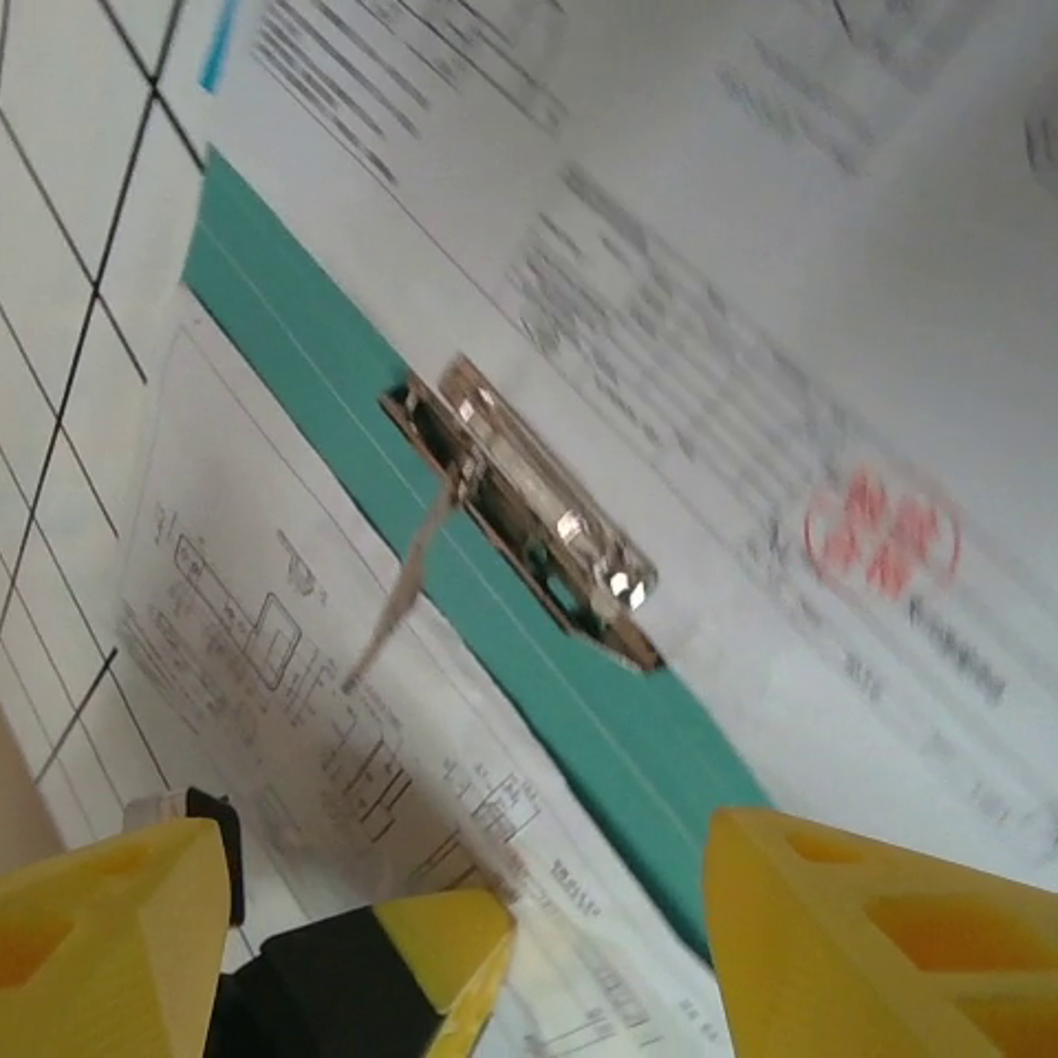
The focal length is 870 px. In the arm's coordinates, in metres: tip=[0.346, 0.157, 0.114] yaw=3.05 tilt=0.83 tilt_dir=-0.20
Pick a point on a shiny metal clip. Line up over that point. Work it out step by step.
Shiny metal clip: pixel (543, 519)
Going straight down, the gripper lands at: (868, 585)
Gap right in the picture: about -0.076 m
Gap up in the picture: about -0.007 m (measured parallel to the ground, though from here the point appears above the landing spot)
Picture right, in the arm's axes = (cos(yaw), sin(yaw)) = (cos(3.05), sin(3.05)) = (-0.996, 0.091)
Picture up, in the arm's axes = (-sin(yaw), cos(yaw)) = (-0.091, -0.996)
Move = gap right * picture right + gap up * picture up = -0.076 * (-0.996, 0.091) + (-0.007) * (-0.091, -0.996) = (0.076, 0.000) m
Target = tip + move = (0.346, 0.157) + (0.076, 0.000) = (0.422, 0.157) m
Length of the move = sqrt(0.076^2 + 0.000^2) = 0.076 m
Lined up to begin with (within 0.02 m)? 0.076 >= 0.02, so no
